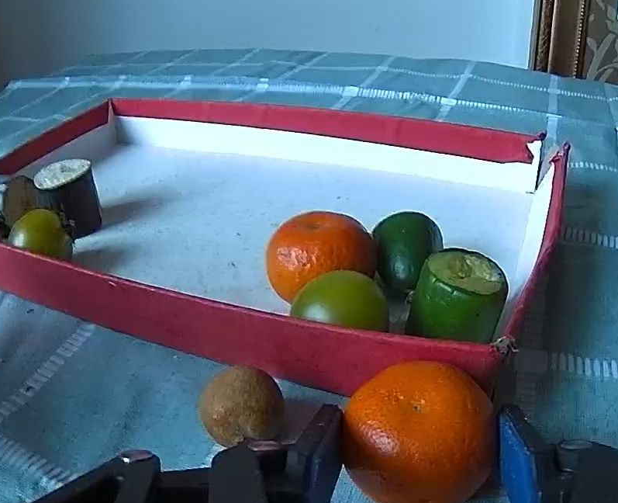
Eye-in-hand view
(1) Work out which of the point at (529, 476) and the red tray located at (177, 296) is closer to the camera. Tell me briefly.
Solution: That's the point at (529, 476).
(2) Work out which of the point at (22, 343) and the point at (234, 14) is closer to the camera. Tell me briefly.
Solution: That's the point at (22, 343).
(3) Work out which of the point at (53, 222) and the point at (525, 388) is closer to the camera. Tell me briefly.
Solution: That's the point at (525, 388).
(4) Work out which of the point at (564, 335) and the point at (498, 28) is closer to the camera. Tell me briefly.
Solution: That's the point at (564, 335).
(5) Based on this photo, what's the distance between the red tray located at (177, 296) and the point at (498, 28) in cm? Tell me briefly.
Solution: approx 82.1 cm
